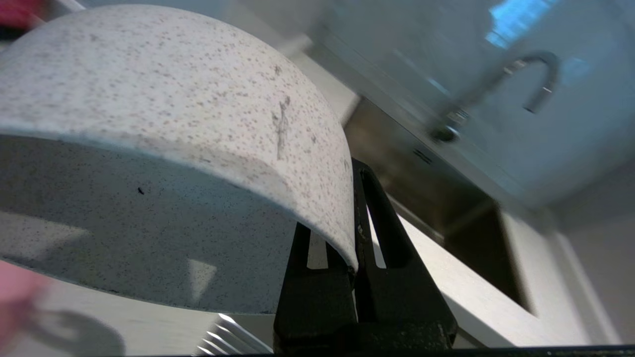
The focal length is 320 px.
Operator: Quick sanity check: pixel (221, 326) more than 0.1 metres out from the camera? Return a boolean.
Robot: True
